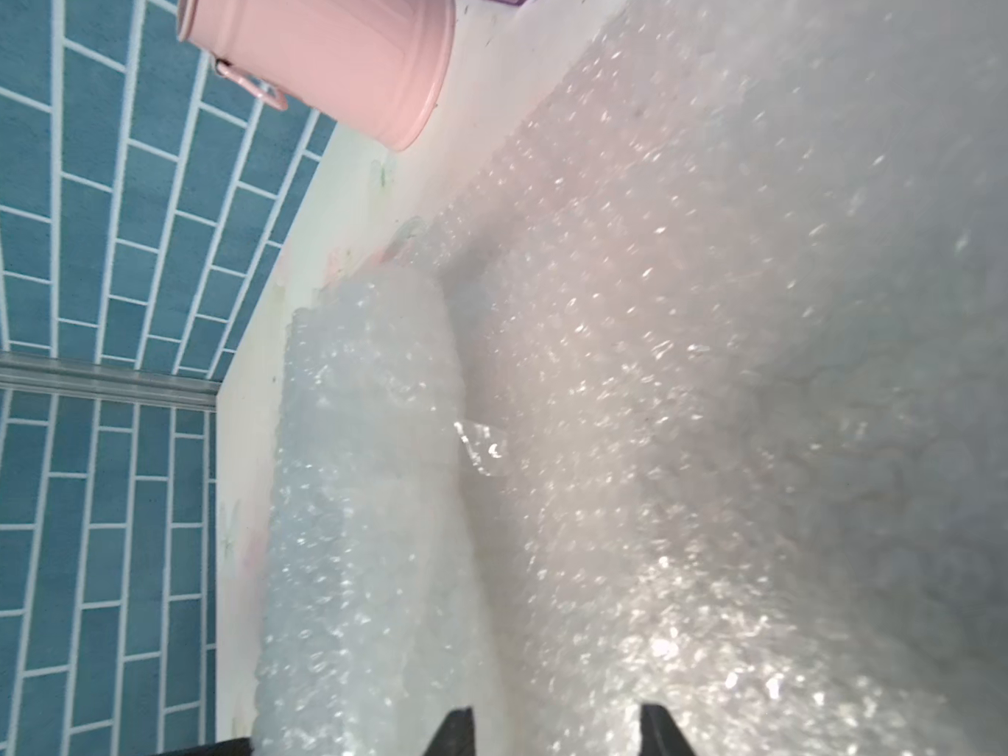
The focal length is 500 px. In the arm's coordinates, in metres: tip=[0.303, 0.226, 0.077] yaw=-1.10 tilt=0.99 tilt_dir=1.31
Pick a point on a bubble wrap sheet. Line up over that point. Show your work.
Bubble wrap sheet: at (840, 267)
Going straight down, the gripper lands at: (719, 664)
Gap right in the image ≈ 0.037 m
Gap up in the image ≈ 0.095 m
Image right, in the arm's axes = (cos(yaw), sin(yaw)) = (cos(-1.10), sin(-1.10)) = (0.454, -0.891)
Image up, in the arm's axes = (-sin(yaw), cos(yaw)) = (0.891, 0.454)
Move = gap right · image right + gap up · image up = 0.037 · (0.454, -0.891) + 0.095 · (0.891, 0.454) = (0.101, 0.010) m
Goal = tip + move = (0.303, 0.226) + (0.101, 0.010) = (0.404, 0.236) m
Length of the move = √(0.101² + 0.010²) = 0.101 m
Lined up before the move (within 0.02 m)? 0.101 ≥ 0.02, so no
